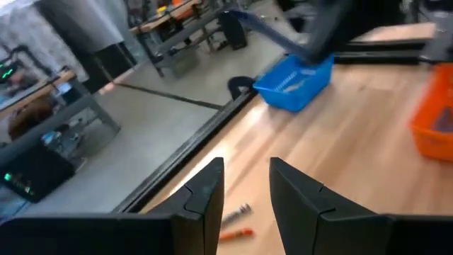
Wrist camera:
How far in front of the end effector tip, along its axis, is the orange crayon @ <237, 234>? I need it in cm. Digits only. 15.6
Can you tell me the distance from the gripper's fingers to the grey crayon @ <239, 211>? I need it in cm. Digits only. 26.2
Am I supposed to move up or down in my camera frame to point at the orange crayon @ <237, 234>? down
